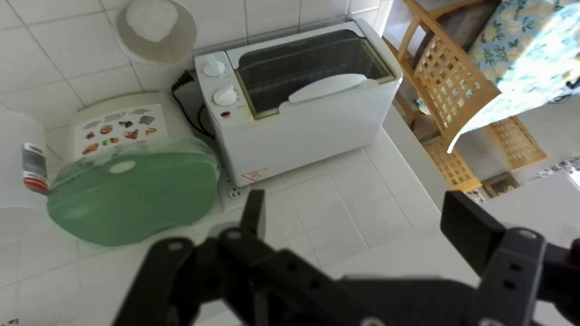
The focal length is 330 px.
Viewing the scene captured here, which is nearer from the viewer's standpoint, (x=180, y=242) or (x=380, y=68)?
(x=180, y=242)

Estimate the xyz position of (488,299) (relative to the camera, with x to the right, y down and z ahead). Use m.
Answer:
(0.045, 0.031, 0.077)

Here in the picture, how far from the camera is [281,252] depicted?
0.323 feet

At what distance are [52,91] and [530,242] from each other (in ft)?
2.331

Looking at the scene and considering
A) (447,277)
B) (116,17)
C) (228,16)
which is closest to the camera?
(447,277)

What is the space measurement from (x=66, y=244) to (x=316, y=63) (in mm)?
604

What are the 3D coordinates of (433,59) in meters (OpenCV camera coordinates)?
(0.707, -0.517, 1.658)

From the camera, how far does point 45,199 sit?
53.6 cm

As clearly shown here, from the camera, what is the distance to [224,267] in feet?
0.369

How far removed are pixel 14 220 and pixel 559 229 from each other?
768 mm

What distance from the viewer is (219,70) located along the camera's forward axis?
0.586 meters

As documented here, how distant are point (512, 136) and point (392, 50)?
3.174 feet

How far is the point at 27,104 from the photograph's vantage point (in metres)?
0.592

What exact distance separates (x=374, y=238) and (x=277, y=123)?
33.3cm

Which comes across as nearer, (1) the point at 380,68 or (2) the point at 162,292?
(2) the point at 162,292

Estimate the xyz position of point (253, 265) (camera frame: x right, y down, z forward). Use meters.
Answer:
(-0.011, 0.029, 0.093)

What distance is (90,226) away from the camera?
1.875 ft

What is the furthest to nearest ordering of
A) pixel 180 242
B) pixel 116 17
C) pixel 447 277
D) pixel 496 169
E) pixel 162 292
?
pixel 496 169, pixel 116 17, pixel 447 277, pixel 180 242, pixel 162 292

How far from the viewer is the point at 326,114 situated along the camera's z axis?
613 millimetres

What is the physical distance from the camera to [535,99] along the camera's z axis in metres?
2.022

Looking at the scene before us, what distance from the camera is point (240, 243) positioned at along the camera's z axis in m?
0.110

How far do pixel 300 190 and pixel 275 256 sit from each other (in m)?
0.658

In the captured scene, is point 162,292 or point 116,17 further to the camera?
point 116,17
